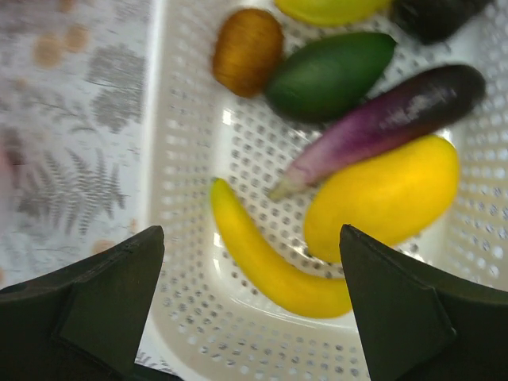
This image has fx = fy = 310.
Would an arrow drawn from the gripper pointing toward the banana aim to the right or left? Right.
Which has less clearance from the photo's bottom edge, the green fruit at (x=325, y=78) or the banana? The banana.
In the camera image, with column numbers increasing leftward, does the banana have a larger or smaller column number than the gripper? Smaller.
